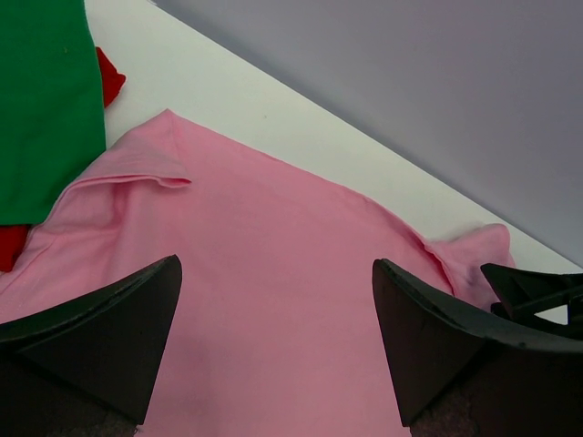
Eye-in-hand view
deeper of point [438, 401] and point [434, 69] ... point [434, 69]
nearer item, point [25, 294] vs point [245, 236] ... point [25, 294]
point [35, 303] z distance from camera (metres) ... 0.23
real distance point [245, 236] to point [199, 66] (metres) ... 0.17
